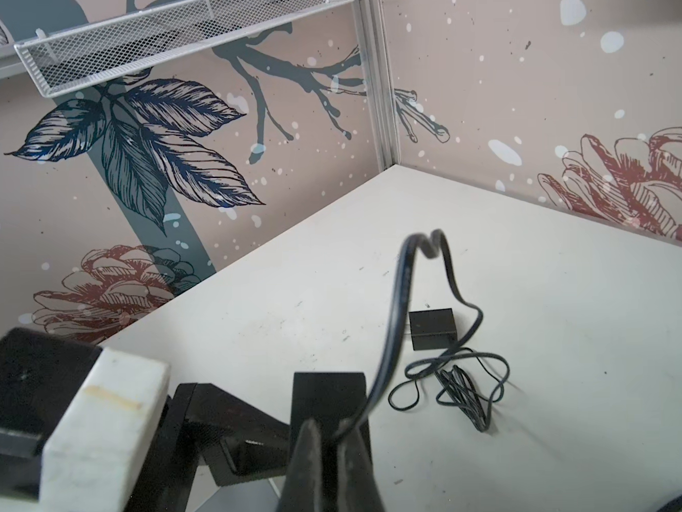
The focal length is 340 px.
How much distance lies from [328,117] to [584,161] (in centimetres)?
45.0

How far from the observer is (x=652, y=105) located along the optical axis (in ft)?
1.382

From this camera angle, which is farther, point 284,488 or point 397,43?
point 397,43

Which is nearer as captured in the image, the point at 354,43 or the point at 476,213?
the point at 476,213

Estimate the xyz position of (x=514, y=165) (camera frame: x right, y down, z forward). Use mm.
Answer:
(295, -146, 595)

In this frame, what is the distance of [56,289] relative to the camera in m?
0.529

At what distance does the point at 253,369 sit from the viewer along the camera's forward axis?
1.397 ft

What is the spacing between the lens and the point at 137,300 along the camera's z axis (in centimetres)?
60.8

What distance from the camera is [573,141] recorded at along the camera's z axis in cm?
50.7

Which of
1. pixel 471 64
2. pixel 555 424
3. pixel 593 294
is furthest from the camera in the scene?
pixel 471 64

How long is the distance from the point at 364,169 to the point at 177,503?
72.6cm

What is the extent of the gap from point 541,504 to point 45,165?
0.670 metres

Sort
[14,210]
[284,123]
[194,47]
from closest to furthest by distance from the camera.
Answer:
[194,47] < [14,210] < [284,123]

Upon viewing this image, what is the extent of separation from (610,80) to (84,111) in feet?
2.327

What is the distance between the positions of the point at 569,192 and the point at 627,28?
0.210 metres

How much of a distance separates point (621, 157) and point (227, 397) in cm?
55.7

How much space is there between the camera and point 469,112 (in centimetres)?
61.5

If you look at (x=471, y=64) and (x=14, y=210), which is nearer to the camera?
(x=14, y=210)

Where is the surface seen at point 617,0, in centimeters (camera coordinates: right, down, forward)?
(32.0, -27.8, 40.0)

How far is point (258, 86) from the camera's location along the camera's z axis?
0.601 m

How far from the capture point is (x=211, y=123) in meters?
0.577

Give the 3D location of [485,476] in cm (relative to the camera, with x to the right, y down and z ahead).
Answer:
(11.7, 16.7, 29.2)

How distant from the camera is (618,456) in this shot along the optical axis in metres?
0.283
